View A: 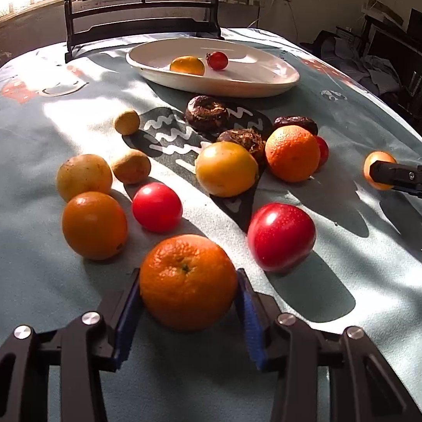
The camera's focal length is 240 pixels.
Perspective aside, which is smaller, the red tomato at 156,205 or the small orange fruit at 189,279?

red tomato

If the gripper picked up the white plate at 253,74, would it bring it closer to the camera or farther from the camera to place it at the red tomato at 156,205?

closer

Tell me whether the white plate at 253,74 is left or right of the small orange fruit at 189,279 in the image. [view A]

right

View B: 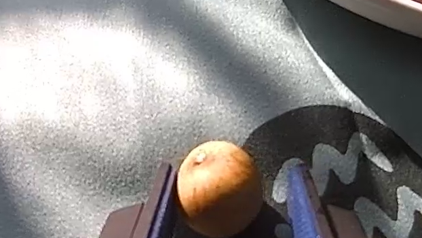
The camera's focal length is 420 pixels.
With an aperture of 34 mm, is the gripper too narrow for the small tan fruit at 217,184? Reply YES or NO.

NO

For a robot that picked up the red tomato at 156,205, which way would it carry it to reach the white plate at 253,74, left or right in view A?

right

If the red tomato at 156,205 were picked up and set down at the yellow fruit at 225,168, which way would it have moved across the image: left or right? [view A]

right

